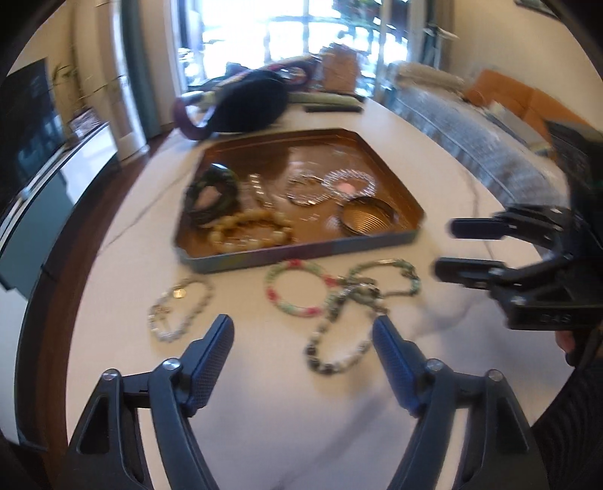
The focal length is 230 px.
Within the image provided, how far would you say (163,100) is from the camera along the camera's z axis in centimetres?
138.3

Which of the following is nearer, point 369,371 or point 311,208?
point 369,371

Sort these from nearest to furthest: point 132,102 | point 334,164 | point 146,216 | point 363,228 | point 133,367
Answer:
point 133,367
point 363,228
point 146,216
point 334,164
point 132,102

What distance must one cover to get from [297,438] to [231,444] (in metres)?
0.043

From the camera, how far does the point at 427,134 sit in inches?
41.41

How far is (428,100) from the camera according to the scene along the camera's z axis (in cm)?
94.8

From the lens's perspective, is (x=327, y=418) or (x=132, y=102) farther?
(x=132, y=102)

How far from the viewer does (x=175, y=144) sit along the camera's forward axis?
1.261 feet

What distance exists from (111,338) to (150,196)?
0.676ft

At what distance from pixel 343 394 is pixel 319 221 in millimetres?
160

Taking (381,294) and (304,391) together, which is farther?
(381,294)

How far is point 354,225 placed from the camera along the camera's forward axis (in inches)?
8.83

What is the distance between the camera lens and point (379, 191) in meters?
0.263

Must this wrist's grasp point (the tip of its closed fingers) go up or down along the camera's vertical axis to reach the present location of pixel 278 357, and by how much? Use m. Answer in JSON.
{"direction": "down", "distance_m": 0.034}

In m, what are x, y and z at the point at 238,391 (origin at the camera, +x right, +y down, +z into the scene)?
(-0.042, 0.089, 0.130)

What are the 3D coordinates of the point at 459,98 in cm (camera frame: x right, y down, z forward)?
(107.8, -107.9, 104.0)

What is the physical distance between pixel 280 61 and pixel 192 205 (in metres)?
0.449

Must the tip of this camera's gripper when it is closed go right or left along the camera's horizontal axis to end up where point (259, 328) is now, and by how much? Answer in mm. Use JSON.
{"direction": "left", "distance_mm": 31}

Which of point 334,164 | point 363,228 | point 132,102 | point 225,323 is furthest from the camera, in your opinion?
point 132,102

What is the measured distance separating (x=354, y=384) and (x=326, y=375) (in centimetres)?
2.0

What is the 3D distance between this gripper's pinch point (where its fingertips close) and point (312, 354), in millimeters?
36

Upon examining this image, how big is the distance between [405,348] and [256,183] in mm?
234

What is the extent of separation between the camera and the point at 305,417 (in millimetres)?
120

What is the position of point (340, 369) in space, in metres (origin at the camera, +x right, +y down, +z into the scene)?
(0.026, 0.076, 0.140)

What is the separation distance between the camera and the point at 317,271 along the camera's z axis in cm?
18.8

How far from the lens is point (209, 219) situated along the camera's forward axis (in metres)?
0.215

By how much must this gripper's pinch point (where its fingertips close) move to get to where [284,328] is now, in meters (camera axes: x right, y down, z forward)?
(-0.012, 0.018, 0.029)
